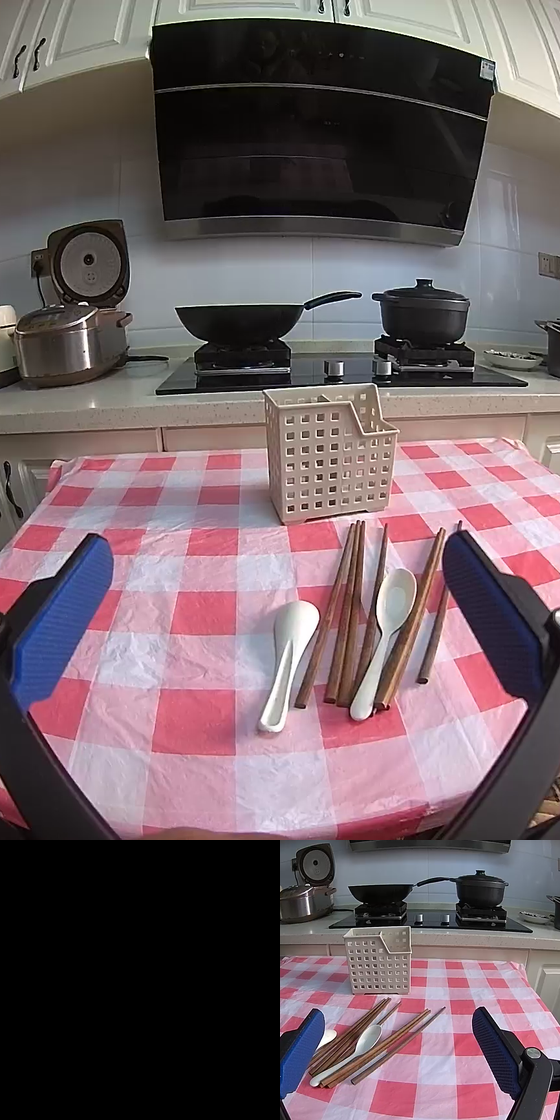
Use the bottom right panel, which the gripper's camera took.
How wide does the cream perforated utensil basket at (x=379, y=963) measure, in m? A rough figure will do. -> The true width of the cream perforated utensil basket at (x=379, y=963) is 0.14 m.
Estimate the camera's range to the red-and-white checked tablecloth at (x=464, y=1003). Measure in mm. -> The z-distance from the camera to the red-and-white checked tablecloth at (x=464, y=1003) is 440 mm.
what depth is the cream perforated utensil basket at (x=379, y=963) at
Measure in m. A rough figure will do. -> In this image, the depth of the cream perforated utensil basket at (x=379, y=963) is roughly 0.46 m.
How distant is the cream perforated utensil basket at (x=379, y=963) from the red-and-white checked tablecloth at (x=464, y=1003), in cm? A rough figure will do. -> Straight-line distance, the red-and-white checked tablecloth at (x=464, y=1003) to the cream perforated utensil basket at (x=379, y=963): 21 cm.
